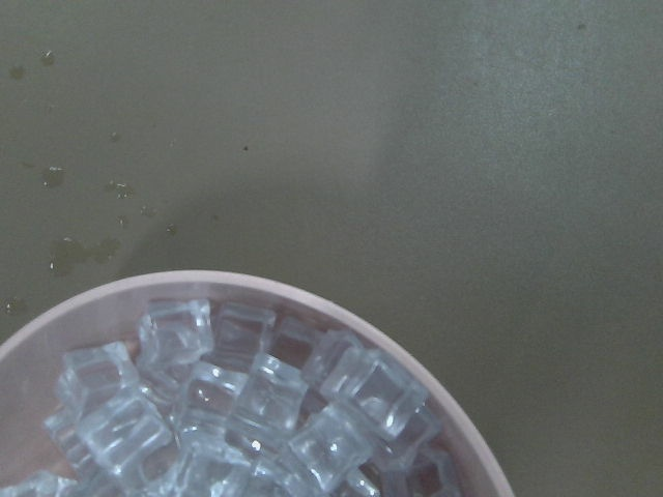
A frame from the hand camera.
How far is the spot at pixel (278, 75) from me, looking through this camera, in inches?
10.0 inches.

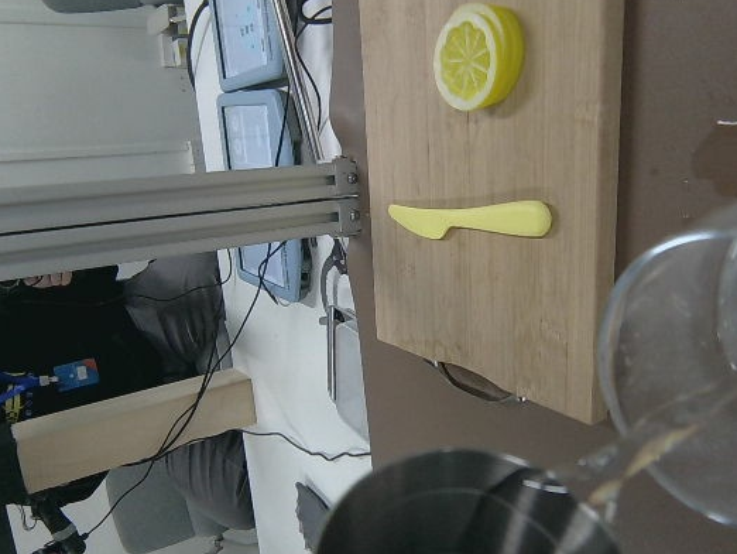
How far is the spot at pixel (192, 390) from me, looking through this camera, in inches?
47.7 inches.

